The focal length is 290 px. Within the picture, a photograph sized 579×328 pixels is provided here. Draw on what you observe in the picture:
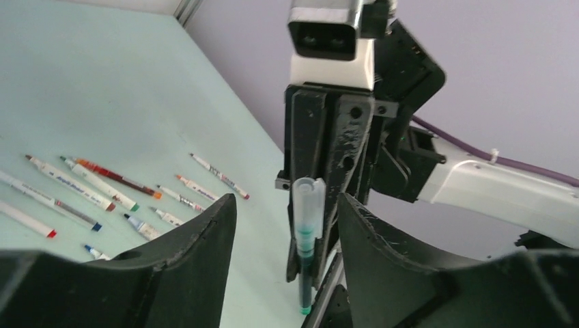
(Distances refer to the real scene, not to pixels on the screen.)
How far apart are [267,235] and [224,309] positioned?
0.459 m

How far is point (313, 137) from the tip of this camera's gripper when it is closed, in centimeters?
6.1

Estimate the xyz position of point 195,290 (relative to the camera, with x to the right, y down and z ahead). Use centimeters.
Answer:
(-2.4, 3.1, 7.3)

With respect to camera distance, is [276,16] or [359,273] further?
[276,16]

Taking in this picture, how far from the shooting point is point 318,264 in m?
0.177

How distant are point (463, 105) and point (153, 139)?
61.0 cm

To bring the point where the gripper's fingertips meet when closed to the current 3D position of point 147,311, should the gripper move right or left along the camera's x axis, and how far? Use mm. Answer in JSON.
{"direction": "left", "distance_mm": 25}

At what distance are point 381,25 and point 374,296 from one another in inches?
6.13

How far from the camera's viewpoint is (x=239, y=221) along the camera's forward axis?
1.720 ft

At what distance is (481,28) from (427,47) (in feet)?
0.317

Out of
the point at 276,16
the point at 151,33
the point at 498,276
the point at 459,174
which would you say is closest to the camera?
the point at 498,276

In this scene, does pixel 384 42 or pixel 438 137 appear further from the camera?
pixel 438 137

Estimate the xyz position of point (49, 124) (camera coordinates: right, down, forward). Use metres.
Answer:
(-0.320, -0.054, 0.384)

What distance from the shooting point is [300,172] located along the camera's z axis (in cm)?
19.8

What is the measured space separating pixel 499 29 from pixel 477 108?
0.491 ft

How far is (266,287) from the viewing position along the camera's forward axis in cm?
48.9

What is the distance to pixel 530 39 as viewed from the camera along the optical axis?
53.4 centimetres

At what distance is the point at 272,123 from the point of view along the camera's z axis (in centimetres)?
78.6

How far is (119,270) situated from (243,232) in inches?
19.16

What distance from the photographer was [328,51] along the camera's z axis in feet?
0.636

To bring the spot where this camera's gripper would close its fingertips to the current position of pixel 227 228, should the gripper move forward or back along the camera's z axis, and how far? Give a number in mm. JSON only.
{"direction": "back", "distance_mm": 38}

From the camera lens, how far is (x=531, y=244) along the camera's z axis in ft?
1.178

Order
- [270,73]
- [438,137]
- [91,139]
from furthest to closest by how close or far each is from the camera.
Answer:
[270,73] → [91,139] → [438,137]

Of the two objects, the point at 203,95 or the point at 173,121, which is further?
the point at 203,95

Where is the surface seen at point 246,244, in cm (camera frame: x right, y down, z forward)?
(-7.8, 13.9, 50.8)

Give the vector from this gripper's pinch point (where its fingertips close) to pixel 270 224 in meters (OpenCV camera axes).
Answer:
(-0.039, 0.100, 0.429)

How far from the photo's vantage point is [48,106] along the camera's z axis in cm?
39.5
